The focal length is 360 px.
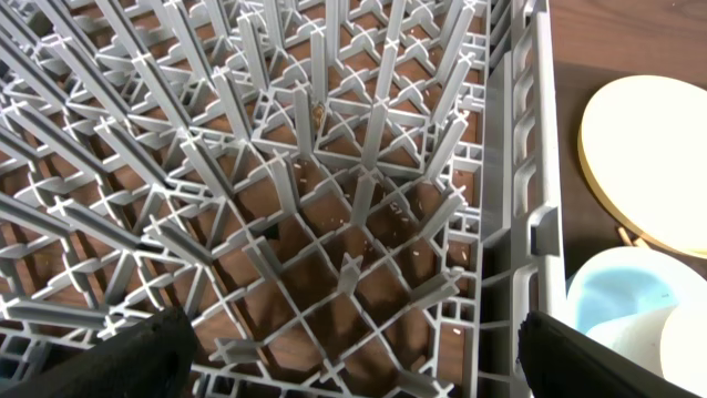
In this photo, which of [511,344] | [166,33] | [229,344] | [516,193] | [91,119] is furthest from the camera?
[166,33]

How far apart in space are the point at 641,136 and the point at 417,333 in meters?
0.290

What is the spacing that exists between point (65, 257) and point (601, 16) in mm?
580

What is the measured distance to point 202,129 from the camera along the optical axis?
303 mm

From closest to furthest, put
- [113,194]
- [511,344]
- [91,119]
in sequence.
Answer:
1. [511,344]
2. [113,194]
3. [91,119]

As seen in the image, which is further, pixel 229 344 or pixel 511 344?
pixel 511 344

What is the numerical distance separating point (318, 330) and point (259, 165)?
139mm

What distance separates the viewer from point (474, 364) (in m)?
0.243

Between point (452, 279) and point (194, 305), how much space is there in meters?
0.178

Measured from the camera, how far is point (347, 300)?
0.266 m

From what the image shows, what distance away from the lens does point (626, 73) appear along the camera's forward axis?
1.243 feet

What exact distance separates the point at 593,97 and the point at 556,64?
0.163ft

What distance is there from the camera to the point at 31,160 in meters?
0.281

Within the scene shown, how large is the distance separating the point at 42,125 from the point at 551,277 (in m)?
0.315

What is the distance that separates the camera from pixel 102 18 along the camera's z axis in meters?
0.347

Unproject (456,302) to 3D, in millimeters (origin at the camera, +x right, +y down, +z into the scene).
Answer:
(74, 75, 260)

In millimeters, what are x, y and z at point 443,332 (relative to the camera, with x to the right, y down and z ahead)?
(66, 97, 262)

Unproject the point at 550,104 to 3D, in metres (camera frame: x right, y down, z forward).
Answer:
(0.126, -0.060, 0.228)

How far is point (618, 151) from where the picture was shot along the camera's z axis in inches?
13.00

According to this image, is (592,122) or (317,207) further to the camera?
(592,122)

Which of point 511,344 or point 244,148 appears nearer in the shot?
point 511,344

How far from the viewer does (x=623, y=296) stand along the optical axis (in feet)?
0.874

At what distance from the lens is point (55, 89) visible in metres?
0.293
